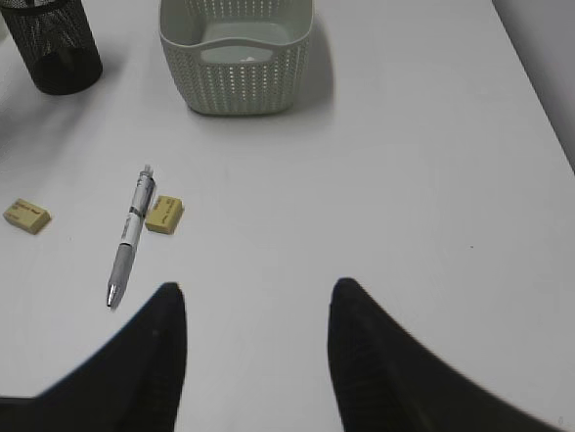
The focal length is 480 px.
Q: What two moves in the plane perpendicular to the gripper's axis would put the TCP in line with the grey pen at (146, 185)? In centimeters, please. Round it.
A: 10 centimeters left, then 8 centimeters down
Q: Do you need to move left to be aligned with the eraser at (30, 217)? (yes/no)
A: yes
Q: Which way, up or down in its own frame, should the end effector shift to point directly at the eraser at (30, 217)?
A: down
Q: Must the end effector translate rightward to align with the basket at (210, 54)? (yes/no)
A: no
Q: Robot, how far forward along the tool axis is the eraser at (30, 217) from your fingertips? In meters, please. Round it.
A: 0.28 meters
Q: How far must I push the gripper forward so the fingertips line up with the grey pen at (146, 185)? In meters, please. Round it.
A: 0.31 meters
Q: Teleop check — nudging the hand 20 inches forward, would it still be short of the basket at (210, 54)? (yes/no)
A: no
